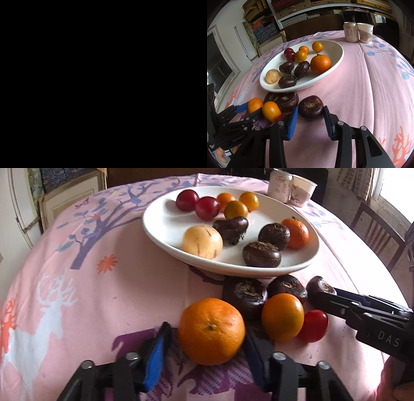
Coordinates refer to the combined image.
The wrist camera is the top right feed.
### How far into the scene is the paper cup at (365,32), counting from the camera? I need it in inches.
7.6 in

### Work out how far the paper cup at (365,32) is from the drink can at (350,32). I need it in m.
0.062 m

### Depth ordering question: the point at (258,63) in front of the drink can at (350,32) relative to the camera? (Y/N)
N

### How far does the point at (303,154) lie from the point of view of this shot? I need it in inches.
3.4 in

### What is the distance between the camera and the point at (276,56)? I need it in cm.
27.9 cm

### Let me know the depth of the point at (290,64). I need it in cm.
18.7 cm

